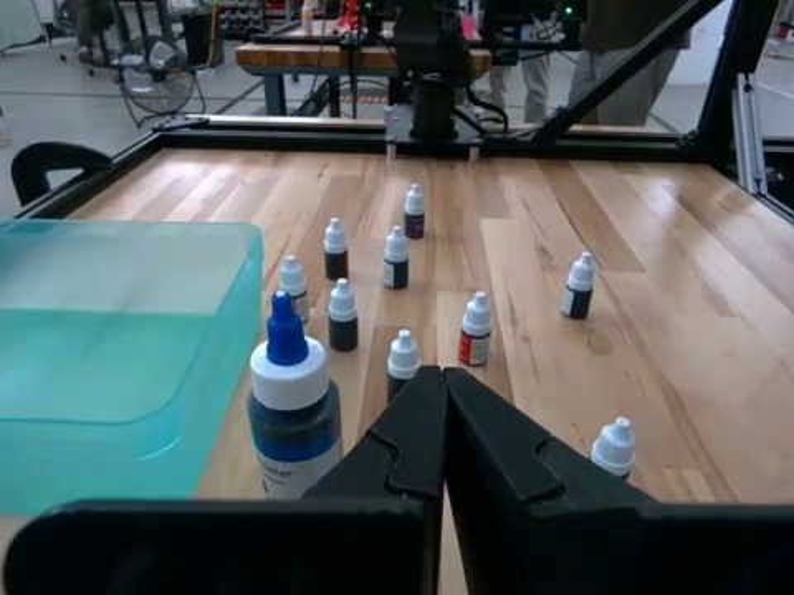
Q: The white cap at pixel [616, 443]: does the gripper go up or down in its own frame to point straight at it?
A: down
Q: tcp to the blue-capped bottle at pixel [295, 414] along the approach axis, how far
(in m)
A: 0.065
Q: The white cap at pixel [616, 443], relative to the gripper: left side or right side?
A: right
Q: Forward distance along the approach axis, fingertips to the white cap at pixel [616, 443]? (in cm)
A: 10.3
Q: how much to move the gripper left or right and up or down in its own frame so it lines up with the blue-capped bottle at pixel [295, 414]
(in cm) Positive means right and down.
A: -4.7, 4.4
